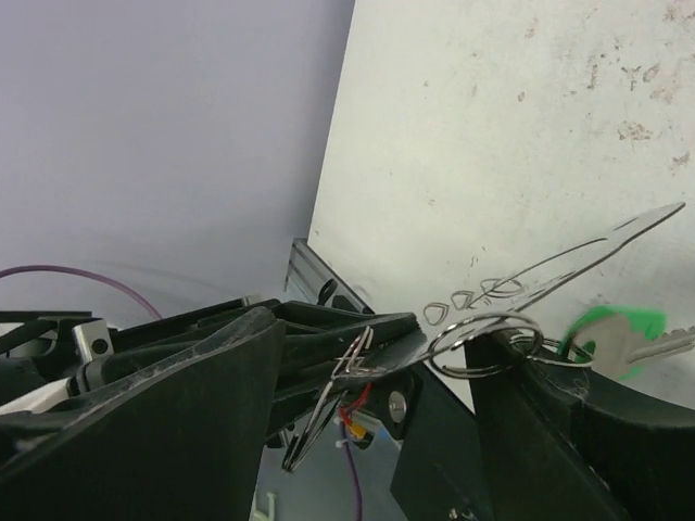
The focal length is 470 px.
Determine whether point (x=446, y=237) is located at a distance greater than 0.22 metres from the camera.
Yes.
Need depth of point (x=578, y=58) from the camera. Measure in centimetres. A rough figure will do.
30 centimetres.
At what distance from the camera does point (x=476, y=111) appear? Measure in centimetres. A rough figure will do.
39 centimetres.
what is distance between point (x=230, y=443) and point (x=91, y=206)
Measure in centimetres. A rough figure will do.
63 centimetres.
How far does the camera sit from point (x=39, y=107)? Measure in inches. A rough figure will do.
23 inches.
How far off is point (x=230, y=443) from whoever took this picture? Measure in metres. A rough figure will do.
0.10 metres.
